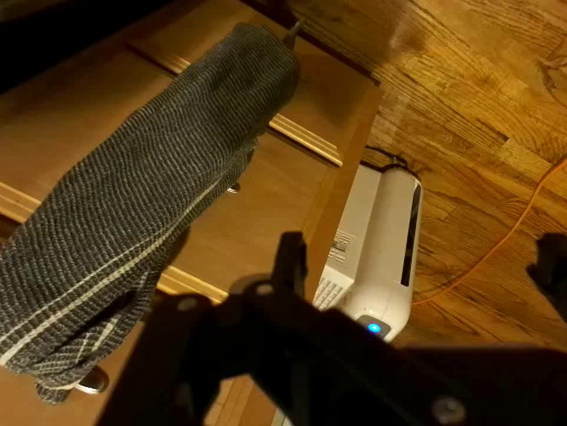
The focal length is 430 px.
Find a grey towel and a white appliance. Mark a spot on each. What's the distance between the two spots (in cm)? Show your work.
Grey towel: pixel (57, 299), depth: about 28.5 cm
White appliance: pixel (367, 277), depth: about 82.2 cm
Difference across the image: about 24.3 cm
Depth difference = 82.2 - 28.5 = 53.7 cm
Total distance = sqrt(difference across the image^2 + depth difference^2) = sqrt(24.3^2 + 53.7^2) = 58.9 cm
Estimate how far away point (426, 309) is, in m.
1.501
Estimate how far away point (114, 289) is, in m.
0.303
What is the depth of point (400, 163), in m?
1.143
